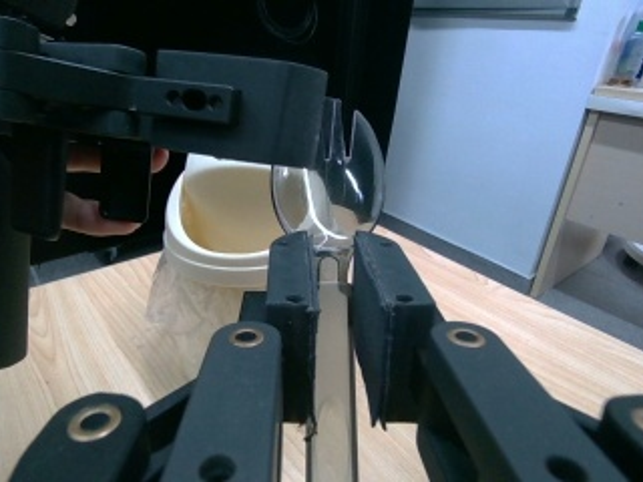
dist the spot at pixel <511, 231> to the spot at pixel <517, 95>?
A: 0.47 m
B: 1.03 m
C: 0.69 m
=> A: 0.47 m
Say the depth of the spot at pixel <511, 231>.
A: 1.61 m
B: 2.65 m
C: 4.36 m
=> A: 1.61 m
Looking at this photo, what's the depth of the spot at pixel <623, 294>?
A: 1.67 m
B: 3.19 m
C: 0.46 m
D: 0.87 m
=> A: 1.67 m
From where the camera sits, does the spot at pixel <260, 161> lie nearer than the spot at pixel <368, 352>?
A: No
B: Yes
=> A: No
